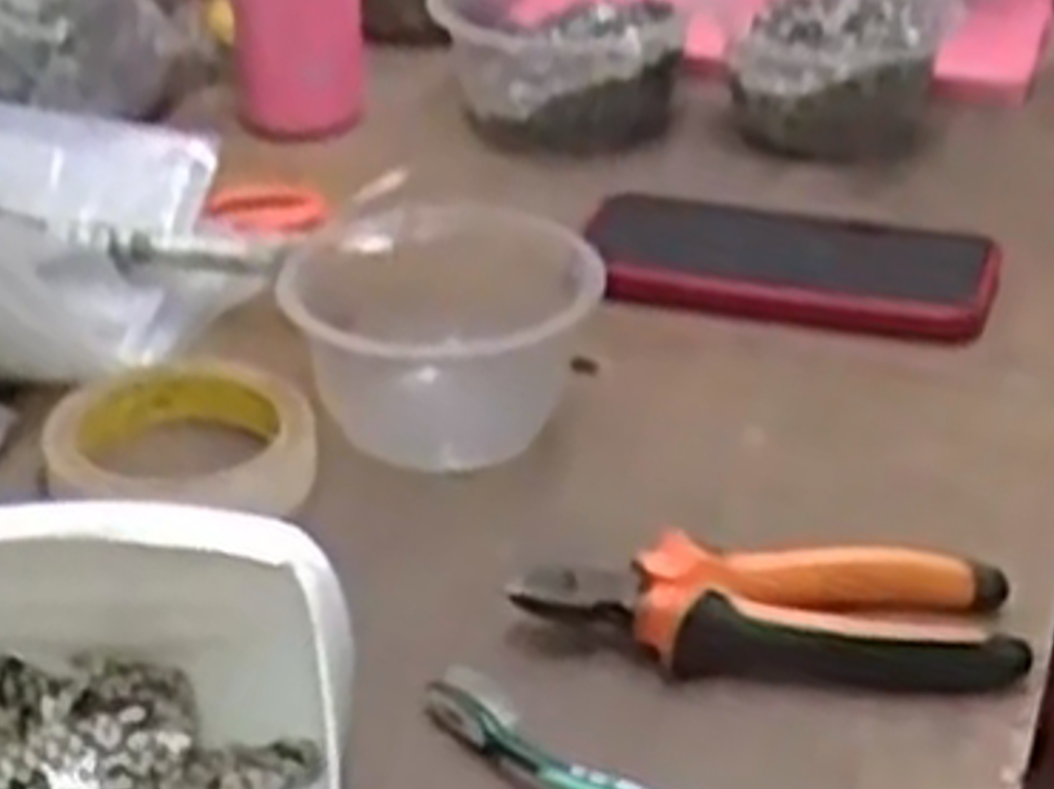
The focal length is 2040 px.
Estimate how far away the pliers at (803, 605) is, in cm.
64.3
